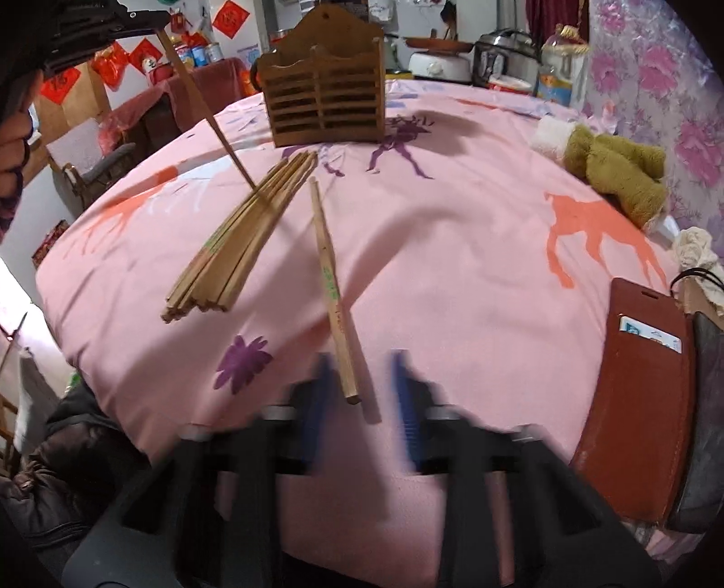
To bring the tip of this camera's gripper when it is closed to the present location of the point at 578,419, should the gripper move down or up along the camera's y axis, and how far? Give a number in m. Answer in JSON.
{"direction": "down", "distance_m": 0.027}

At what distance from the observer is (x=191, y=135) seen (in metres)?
0.49

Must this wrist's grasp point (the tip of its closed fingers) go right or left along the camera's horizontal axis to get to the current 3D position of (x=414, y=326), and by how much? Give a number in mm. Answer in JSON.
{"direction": "right", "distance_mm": 26}

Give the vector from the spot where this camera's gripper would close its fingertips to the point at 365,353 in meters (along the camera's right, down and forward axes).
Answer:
(0.000, -0.006, 0.002)

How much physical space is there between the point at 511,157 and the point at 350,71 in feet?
0.67

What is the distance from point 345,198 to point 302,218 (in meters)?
0.04

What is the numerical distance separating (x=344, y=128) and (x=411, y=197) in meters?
0.16

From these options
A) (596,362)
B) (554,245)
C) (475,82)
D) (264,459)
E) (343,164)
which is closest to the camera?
(264,459)

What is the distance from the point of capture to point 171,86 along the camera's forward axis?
103.4cm

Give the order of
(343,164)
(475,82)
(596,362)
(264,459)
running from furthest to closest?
(475,82) > (343,164) > (596,362) > (264,459)

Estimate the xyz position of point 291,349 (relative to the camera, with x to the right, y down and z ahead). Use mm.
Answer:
(-35, 30, 133)

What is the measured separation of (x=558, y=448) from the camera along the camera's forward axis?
88 mm

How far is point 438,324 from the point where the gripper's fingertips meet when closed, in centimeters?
4.4

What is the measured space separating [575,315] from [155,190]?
0.49 m

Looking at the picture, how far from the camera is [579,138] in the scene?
206 mm

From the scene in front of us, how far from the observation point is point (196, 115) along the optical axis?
1.33 m

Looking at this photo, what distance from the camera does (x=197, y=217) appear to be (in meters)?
0.23

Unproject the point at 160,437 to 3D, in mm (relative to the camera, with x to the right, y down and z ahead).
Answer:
(-105, 77, 101)

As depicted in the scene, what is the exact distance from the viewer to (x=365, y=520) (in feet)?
0.27

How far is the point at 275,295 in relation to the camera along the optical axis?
0.16m

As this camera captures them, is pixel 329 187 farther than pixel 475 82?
No

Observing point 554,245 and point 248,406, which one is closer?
point 248,406

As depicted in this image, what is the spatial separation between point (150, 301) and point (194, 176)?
225 mm

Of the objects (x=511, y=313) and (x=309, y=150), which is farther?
(x=309, y=150)

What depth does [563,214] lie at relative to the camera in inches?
7.40

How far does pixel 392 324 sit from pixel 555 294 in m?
0.10

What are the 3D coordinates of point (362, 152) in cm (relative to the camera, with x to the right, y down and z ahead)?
(0.0, -14.8, 27.5)
